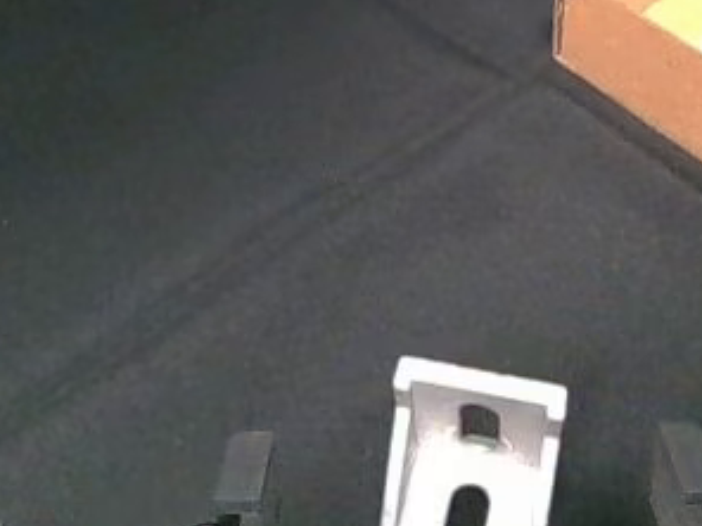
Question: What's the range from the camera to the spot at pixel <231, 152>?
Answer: ~28.9 centimeters

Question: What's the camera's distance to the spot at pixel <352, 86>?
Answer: ~30.0 centimeters

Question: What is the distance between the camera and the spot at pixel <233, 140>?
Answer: ~29.2 centimeters

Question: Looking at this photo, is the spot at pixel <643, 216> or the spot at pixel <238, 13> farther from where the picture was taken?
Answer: the spot at pixel <238, 13>

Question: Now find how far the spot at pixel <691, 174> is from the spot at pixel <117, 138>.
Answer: ~17.6 centimeters

